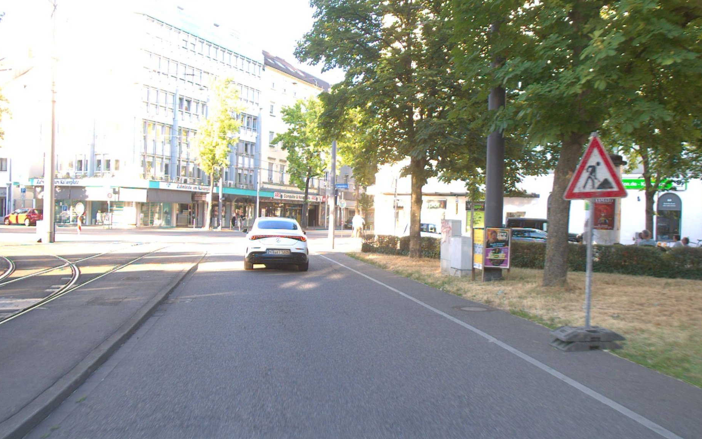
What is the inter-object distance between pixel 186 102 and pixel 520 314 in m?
59.3

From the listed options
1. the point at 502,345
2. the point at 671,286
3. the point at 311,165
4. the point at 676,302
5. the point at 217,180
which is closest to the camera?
the point at 502,345

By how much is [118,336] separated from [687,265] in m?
14.0

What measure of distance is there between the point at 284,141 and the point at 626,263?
56951mm

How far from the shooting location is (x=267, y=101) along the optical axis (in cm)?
7312

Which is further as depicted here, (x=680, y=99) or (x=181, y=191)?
(x=181, y=191)

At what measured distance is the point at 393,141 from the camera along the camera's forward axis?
2189 cm

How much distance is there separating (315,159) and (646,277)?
60.8 m

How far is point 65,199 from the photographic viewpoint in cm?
5461

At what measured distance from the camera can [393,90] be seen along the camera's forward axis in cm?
2022

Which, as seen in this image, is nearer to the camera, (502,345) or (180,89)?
(502,345)

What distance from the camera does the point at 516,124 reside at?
11859 millimetres

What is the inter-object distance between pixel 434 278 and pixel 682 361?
336 inches

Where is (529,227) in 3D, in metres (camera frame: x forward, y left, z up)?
(30.64, -8.87, -0.38)

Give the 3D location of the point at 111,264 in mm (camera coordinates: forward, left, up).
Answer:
(17174, 6651, -1198)

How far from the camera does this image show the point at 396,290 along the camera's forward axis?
13.0 m

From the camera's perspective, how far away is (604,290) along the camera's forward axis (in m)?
11.5

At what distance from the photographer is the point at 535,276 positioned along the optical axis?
1421cm

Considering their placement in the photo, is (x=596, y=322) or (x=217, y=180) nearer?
(x=596, y=322)

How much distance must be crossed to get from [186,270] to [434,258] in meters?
8.53

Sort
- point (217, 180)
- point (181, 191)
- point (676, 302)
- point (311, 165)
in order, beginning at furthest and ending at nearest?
point (311, 165)
point (217, 180)
point (181, 191)
point (676, 302)

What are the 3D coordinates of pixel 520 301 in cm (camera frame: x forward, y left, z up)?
(1082, -297, -137)

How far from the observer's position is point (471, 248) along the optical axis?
1522 cm
